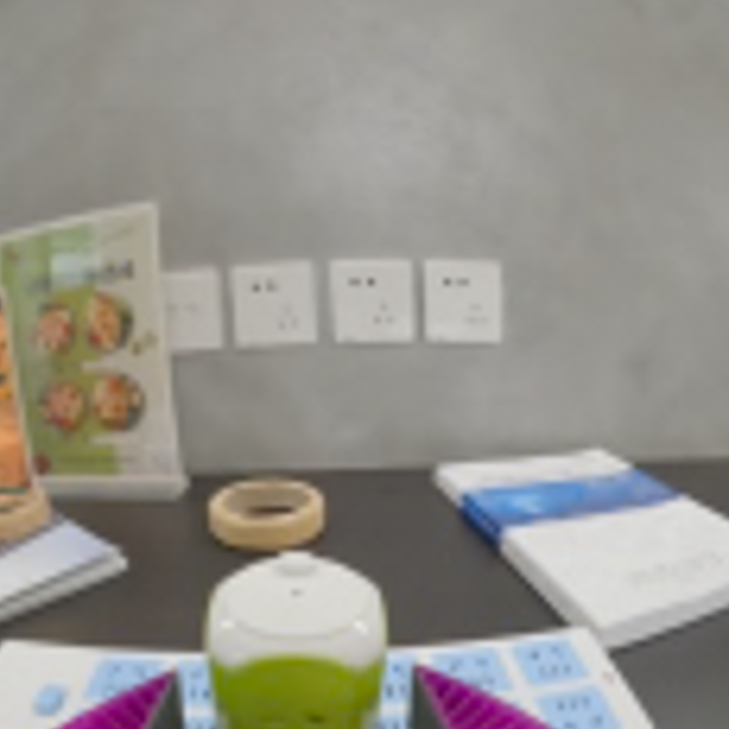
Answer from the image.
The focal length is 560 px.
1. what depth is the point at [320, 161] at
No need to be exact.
In this image, the depth of the point at [320, 161] is roughly 58 centimeters.
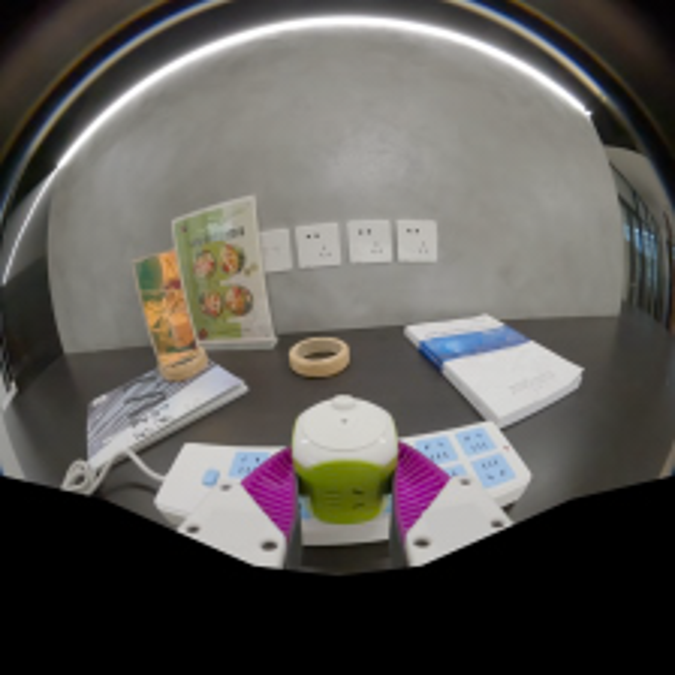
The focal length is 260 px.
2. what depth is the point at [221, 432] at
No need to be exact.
In this image, the depth of the point at [221, 432] is roughly 30 centimeters.
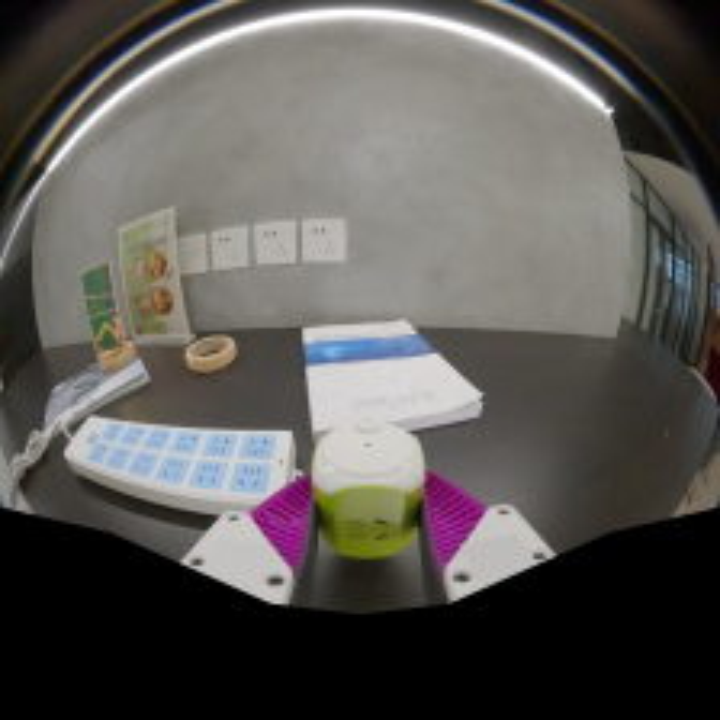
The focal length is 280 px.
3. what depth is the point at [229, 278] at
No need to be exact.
In this image, the depth of the point at [229, 278] is roughly 55 centimeters.
